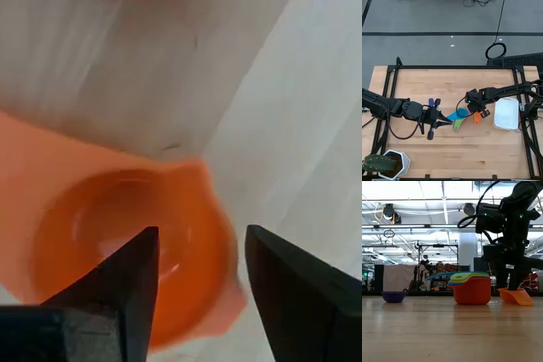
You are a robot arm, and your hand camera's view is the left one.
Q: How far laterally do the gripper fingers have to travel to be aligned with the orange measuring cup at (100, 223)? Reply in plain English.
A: 3.5 cm left to line up with the orange measuring cup at (100, 223).
